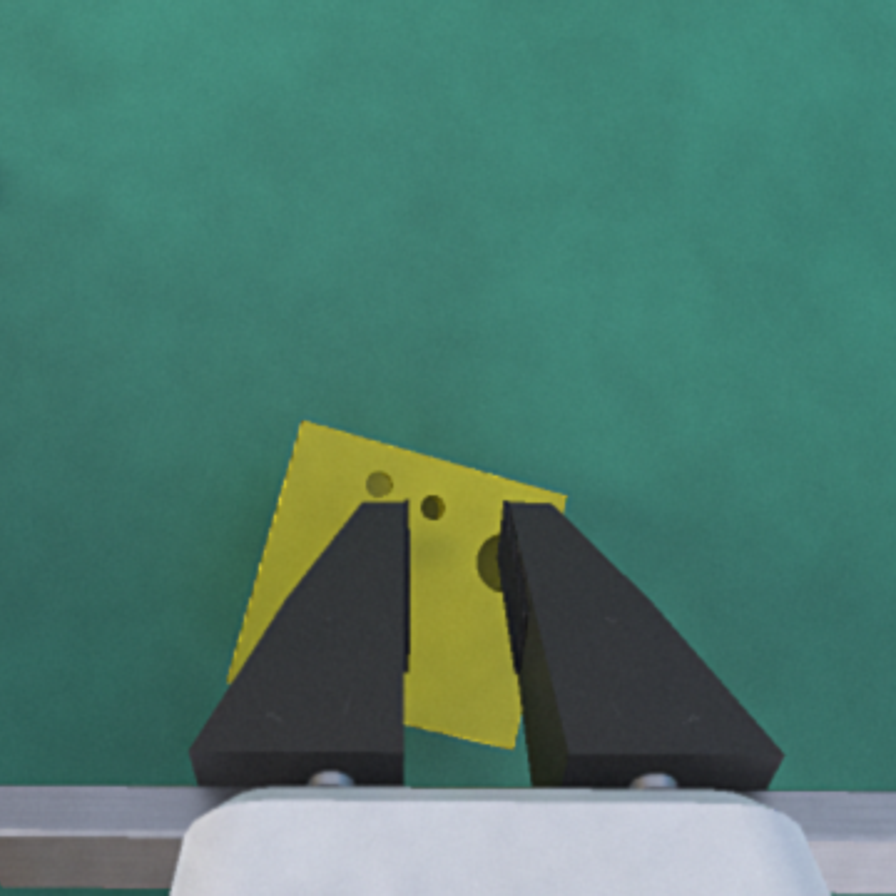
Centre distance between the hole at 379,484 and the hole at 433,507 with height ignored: 0.6in
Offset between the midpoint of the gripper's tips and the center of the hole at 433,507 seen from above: 0.5in
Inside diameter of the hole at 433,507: 0.3in
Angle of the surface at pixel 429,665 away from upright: 90°
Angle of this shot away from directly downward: 17°
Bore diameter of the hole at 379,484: 0.3in
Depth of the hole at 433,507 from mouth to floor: 0.3in
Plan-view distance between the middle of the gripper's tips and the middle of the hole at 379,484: 0.6in
